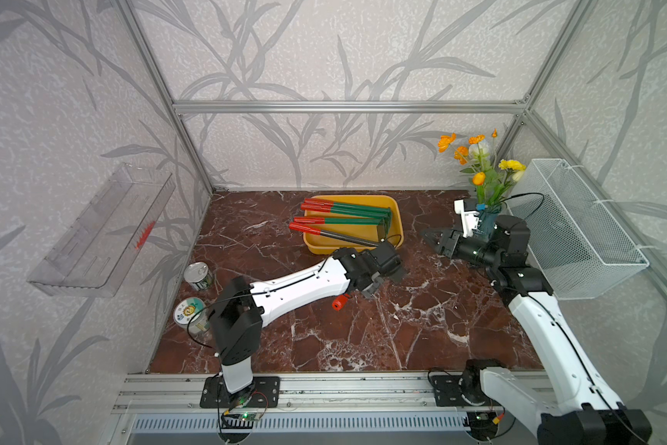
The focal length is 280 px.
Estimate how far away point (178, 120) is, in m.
0.977
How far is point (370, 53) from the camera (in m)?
0.858
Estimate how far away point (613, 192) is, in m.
0.691
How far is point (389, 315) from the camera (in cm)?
88.7
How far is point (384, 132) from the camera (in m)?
1.070
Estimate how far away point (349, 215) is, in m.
1.084
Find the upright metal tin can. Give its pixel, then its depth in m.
(197, 274), 0.915 m
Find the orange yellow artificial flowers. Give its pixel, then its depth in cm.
(492, 179), 89.0 cm
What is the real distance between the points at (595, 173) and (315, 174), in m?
0.903
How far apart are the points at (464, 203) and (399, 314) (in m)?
0.417
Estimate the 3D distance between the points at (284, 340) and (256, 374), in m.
0.111
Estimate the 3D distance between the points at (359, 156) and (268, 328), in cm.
71.6
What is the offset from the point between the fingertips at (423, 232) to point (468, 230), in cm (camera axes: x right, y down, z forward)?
8.3, -0.9, -7.1
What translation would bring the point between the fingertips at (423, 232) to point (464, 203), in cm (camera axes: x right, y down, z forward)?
7.4, -7.0, -6.9
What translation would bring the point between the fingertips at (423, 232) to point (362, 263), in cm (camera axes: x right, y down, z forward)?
-17.6, 5.2, -16.6
